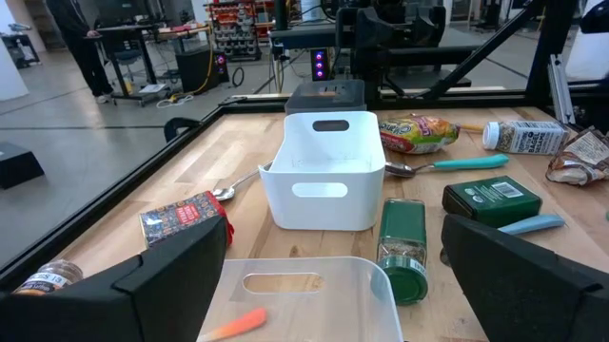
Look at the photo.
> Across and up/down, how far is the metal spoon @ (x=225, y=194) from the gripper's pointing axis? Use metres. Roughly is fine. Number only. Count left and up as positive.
0.12, -0.12
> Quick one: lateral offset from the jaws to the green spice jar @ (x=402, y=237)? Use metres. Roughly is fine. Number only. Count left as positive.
-0.08
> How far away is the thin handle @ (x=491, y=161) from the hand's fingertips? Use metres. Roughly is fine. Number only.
0.43
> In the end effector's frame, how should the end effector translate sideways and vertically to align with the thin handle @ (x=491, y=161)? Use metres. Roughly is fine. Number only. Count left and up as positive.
-0.26, -0.08
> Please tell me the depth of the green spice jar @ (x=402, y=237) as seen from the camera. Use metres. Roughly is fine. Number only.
0.28
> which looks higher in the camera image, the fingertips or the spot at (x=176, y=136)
the spot at (x=176, y=136)
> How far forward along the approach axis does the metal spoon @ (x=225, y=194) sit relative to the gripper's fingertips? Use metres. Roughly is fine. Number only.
0.29
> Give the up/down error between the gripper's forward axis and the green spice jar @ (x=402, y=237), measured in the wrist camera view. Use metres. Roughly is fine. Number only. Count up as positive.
-0.09
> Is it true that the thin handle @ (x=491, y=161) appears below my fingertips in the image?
no
